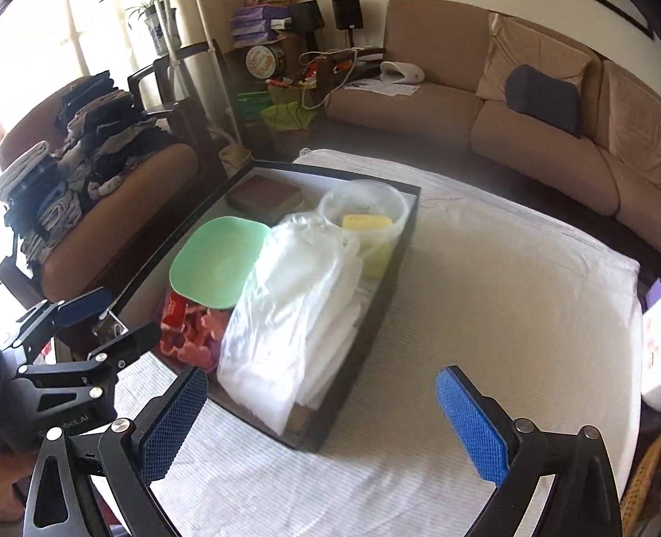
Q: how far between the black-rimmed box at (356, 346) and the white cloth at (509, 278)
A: 0.300 m
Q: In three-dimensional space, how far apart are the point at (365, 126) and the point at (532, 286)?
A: Roughly 0.892 m.
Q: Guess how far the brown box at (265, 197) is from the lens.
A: I'd say 0.383 m.
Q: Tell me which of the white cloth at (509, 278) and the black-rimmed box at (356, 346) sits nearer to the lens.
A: The closer one is the black-rimmed box.
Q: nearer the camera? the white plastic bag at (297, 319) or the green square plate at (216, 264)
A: The white plastic bag is closest.
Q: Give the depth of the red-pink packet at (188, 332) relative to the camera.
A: It's 0.300 m away.
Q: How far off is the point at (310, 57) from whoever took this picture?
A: Around 1.287 m.
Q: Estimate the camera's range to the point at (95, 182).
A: Estimated at 0.648 m.
